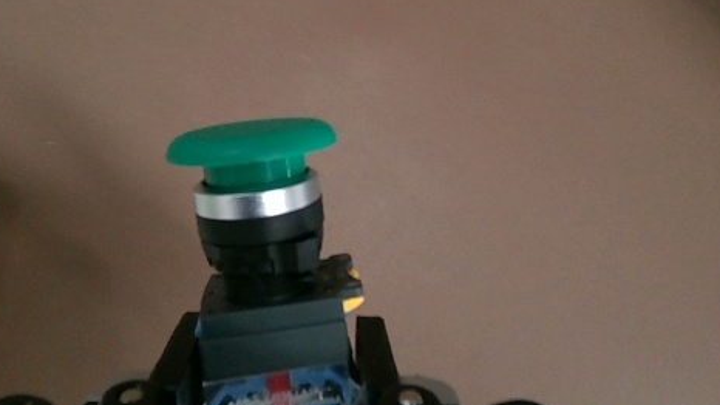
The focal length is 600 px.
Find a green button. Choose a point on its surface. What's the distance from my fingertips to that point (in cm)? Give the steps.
Where the fingertips would meet: pixel (287, 351), depth: about 16.4 cm
Green button: pixel (246, 155), depth: about 13.2 cm
Ahead = object depth - fingertip depth = 13.2 - 16.4 = -3.2 cm
Right of the fingertips: about -0.7 cm
Down from the fingertips: about -5.5 cm
Total distance = sqrt(ahead^2 + right^2 + down^2) = sqrt((-3.2)^2 + (-0.7)^2 + (-5.5)^2) = 6.4 cm
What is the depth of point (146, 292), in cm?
36.9
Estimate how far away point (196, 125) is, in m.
0.379
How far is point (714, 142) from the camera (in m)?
0.451
